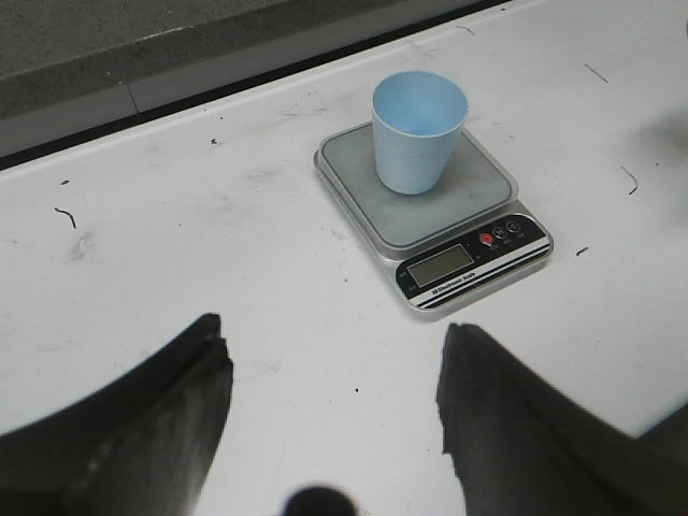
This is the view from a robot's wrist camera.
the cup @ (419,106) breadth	7 cm
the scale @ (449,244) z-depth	45 cm
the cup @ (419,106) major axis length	10 cm
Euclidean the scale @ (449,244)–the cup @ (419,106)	12 cm
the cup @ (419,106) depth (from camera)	45 cm
